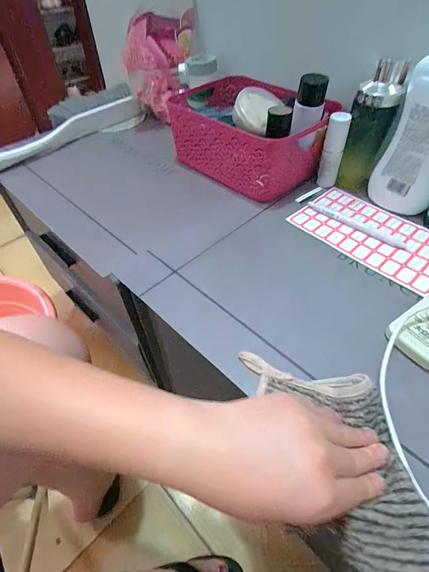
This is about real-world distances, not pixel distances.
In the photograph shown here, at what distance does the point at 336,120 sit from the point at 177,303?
322 mm

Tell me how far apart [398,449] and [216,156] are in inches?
16.90

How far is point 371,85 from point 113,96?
0.499m

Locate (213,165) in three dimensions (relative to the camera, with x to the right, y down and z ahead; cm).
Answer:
(-0.2, -19.3, 49.6)

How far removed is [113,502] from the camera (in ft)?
2.038

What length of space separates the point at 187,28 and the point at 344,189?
40.1 centimetres

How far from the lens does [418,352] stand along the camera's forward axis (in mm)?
291

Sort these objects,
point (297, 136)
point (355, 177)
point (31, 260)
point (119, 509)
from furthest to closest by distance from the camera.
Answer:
point (31, 260), point (119, 509), point (355, 177), point (297, 136)

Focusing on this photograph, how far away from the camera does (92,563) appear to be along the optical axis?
0.561 metres

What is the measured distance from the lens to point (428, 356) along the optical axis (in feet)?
0.946

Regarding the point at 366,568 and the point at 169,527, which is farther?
the point at 169,527

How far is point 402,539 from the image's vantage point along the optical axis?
206 millimetres

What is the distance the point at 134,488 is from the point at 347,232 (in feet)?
2.071

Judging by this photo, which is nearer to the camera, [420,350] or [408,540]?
[408,540]

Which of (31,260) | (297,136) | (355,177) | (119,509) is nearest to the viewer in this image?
(297,136)

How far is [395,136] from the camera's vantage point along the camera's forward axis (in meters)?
0.394

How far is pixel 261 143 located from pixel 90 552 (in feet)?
2.475

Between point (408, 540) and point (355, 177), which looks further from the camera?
point (355, 177)

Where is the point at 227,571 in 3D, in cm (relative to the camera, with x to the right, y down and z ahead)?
(2.2, 48.4, 52.5)

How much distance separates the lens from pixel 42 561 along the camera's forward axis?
559 mm

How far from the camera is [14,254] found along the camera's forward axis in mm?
1114

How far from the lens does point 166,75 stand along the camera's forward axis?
0.589 meters

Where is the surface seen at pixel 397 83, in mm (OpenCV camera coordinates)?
(225, -249, 381)
